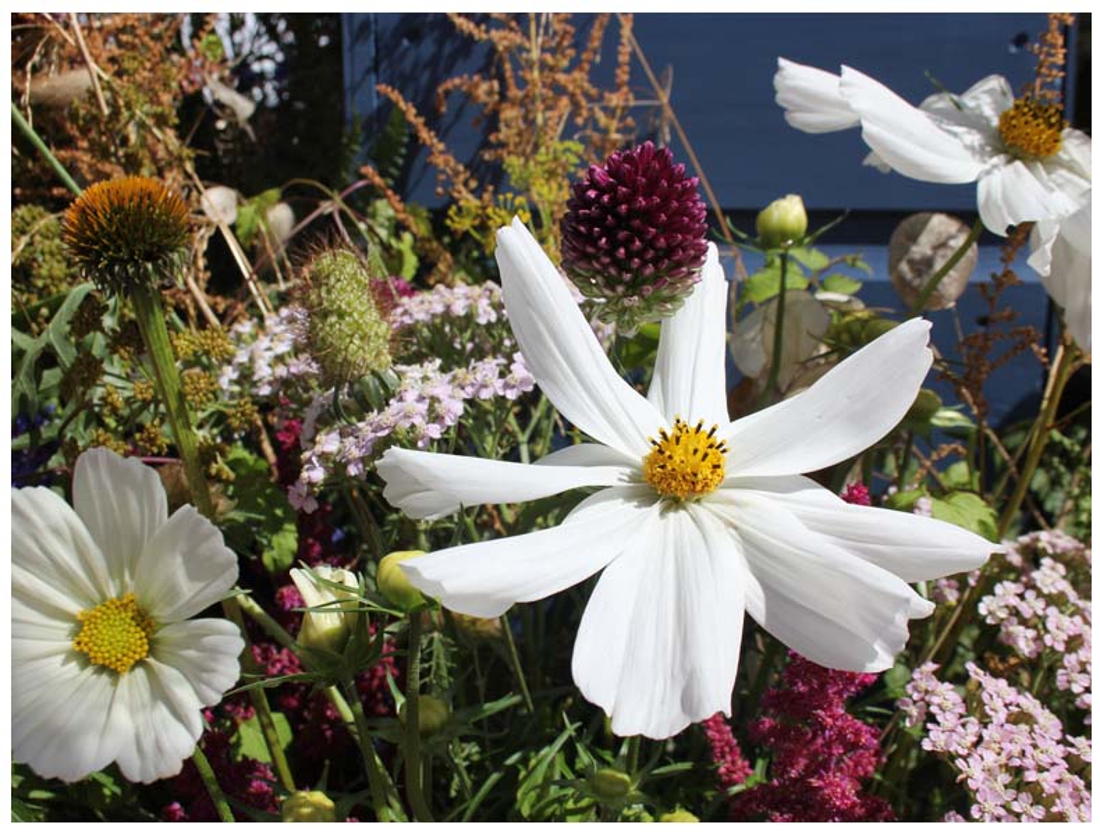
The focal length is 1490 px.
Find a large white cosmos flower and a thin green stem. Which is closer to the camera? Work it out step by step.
Large white cosmos flower: pixel (688, 510), depth ≈ 19.7 cm
Thin green stem: pixel (1018, 494), depth ≈ 26.7 cm
Compare the depths: 19.7 < 26.7
Closer to the camera: large white cosmos flower
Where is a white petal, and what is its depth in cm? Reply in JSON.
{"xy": [875, 529], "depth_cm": 18.9}
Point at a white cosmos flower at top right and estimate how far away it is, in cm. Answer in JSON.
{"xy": [973, 153], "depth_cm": 25.0}
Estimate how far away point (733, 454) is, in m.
0.202
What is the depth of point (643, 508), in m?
0.196
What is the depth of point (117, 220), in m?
0.207
